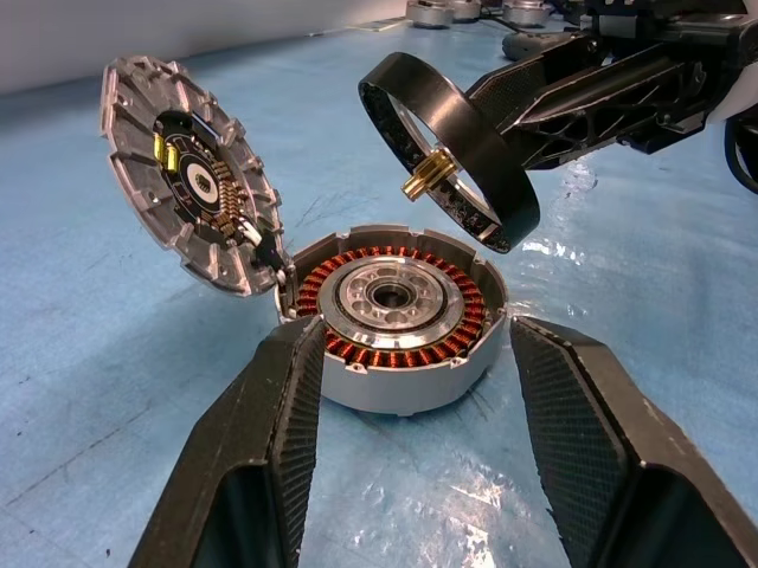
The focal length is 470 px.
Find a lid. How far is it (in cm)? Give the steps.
Pixel: (196, 186)
Edge pixels: (127, 58), (258, 294)
Apparent span = √((258 − 127)² + (294 − 58)²) = 270 px
Actual span ≈ 8.6 cm
Depth = focal length × actual span / apparent span = 470 × 8.6 / 270 = 15.0 cm
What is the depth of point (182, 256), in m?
0.137
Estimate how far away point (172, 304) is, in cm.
22.3
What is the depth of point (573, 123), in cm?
15.1
